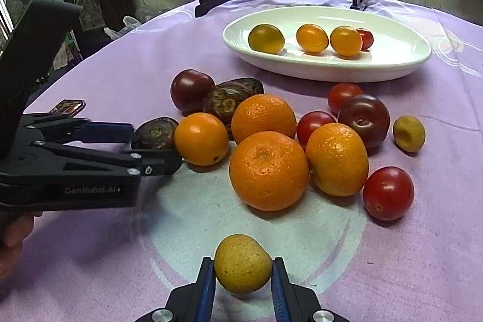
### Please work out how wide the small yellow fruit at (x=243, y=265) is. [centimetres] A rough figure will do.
3

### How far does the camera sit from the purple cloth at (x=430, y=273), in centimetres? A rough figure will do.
12

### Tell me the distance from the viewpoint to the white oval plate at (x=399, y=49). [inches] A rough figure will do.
10

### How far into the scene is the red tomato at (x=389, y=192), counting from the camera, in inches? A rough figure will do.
5

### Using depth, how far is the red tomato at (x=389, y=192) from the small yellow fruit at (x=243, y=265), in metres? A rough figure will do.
0.09

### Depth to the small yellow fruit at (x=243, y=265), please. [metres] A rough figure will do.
0.11

